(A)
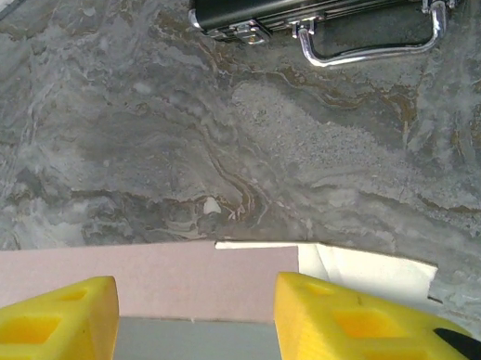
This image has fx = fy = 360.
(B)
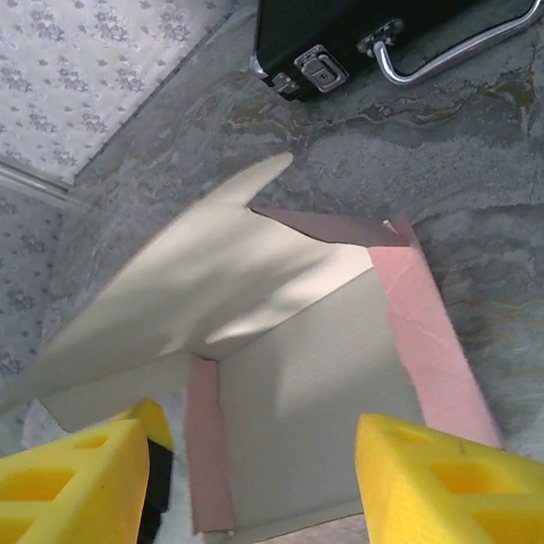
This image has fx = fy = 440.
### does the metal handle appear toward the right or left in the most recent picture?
right

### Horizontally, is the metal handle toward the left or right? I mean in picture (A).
right

